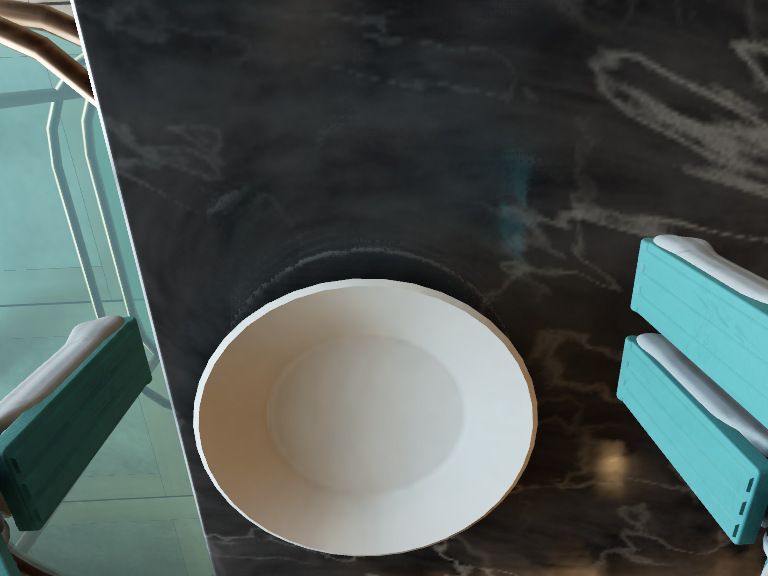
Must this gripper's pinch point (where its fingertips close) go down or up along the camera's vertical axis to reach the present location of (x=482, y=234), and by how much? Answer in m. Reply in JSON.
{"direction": "up", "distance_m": 0.029}

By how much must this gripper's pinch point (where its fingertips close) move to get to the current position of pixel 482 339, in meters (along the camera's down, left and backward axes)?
(0.005, -0.031, -0.039)

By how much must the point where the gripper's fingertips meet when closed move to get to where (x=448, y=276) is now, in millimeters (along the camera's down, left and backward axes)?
(-15, -21, -45)

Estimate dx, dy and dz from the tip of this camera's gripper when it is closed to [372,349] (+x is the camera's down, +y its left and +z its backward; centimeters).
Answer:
(1.0, 0.5, -4.9)

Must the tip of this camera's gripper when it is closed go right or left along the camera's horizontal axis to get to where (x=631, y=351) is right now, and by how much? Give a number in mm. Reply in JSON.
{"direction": "right", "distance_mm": 61}

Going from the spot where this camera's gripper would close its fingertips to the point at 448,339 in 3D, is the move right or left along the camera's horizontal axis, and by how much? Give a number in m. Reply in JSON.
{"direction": "right", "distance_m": 0.021}

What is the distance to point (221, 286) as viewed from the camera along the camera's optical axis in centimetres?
17.4

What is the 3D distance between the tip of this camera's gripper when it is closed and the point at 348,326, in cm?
4.4

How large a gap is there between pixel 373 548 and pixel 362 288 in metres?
0.113

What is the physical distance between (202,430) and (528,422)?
0.113 metres

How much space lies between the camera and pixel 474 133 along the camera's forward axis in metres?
0.156

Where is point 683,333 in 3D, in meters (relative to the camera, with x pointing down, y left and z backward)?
(0.009, -0.061, -0.106)

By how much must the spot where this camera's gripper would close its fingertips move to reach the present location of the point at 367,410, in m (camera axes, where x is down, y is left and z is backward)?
(0.033, 0.007, -0.059)

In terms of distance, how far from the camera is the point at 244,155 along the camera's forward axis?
157 mm

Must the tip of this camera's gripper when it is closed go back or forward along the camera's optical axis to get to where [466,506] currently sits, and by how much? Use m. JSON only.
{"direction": "forward", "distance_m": 0.069}

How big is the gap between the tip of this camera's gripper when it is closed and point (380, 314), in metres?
0.038

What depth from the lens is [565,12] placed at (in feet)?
0.471

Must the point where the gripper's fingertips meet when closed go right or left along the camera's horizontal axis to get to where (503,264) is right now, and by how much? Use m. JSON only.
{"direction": "right", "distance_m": 0.039}

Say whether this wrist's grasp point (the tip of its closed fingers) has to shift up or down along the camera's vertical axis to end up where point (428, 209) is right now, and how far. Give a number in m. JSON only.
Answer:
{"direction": "up", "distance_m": 0.037}

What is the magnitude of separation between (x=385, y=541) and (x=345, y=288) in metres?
0.111
